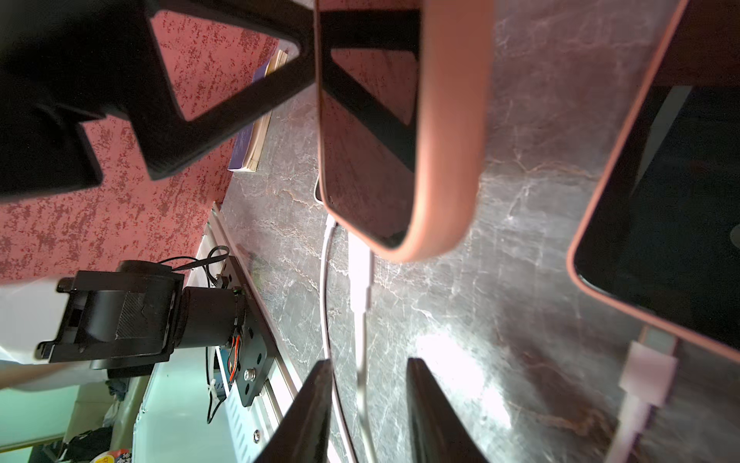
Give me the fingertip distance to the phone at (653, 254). 109 mm.
